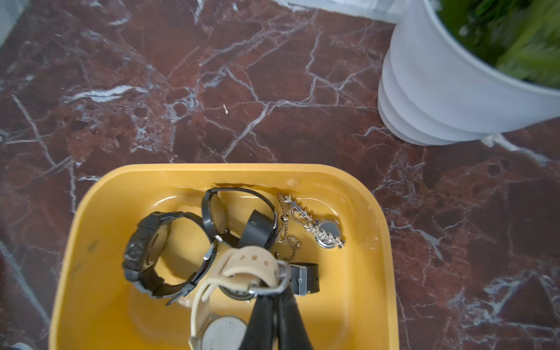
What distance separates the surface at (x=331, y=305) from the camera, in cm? 18.3 centimeters, roughly.
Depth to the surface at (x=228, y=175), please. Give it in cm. Somewhere near 16.6 centimeters.
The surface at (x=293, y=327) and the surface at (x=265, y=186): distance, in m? 0.131 meters
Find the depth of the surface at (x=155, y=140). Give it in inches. I'd say 9.6 inches.
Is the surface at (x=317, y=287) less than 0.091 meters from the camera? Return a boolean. false
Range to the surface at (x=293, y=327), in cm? I'd estimate 6.5 centimeters.
